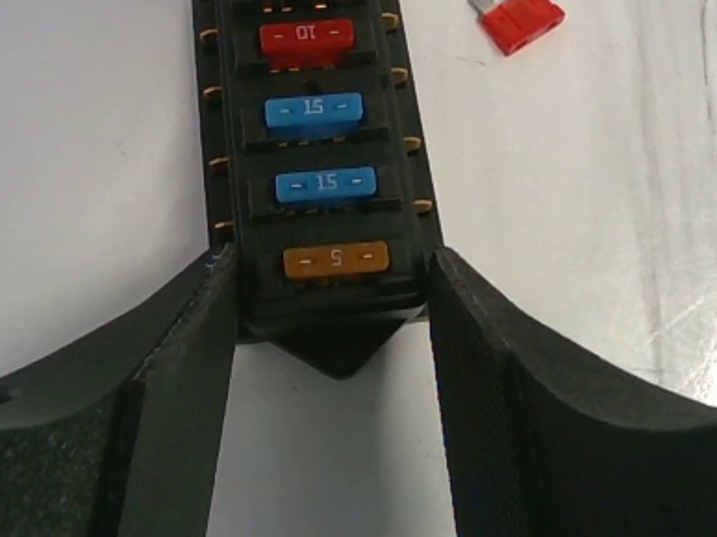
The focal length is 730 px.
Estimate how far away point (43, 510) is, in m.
0.06
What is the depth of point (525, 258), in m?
0.17
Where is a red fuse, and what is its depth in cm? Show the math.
Pixel: (315, 43)
Edges: (262, 48), (353, 41)
Size in pixels = sqrt((353 - 262)**2 + (48 - 41)**2) = 91 px
Real size ~ 1.9 cm
Depth = focal length * real size / size in pixels = 730 * 1.9 / 91 = 15.2 cm
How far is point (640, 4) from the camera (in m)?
0.19
